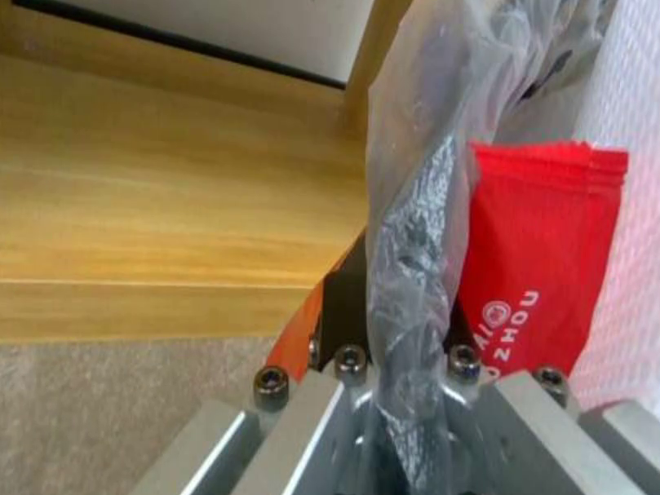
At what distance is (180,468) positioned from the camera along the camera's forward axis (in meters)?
0.069

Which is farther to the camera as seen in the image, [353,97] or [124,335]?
[353,97]

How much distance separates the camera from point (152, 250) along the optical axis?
48.2 centimetres

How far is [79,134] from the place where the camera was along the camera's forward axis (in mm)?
535

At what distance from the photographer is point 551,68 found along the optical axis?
0.141 metres

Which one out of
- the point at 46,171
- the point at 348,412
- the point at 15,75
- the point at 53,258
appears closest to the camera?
the point at 348,412

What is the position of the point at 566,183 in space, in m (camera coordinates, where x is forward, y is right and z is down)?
(0.119, 0.073, -0.015)

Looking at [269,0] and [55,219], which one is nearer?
[55,219]

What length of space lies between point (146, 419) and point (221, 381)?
0.095m

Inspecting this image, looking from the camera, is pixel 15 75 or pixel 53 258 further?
pixel 15 75

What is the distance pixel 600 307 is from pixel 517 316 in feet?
0.083

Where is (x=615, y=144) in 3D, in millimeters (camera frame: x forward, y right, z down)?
(128, 94, -26)

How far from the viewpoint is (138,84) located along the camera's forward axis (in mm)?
629

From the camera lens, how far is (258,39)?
2.746 ft

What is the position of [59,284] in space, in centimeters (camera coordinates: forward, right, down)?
(42.4, -28.2, 2.9)

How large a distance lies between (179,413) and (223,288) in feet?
0.411

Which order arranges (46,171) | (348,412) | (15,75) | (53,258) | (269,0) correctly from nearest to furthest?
(348,412), (53,258), (46,171), (15,75), (269,0)

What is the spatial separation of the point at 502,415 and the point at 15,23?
30.11 inches

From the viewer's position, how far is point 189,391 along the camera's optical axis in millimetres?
505

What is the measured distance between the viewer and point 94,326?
47.6 cm

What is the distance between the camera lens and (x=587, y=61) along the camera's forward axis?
144 mm

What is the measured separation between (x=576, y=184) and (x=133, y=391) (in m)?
0.498

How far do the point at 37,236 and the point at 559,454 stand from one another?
51.6 cm
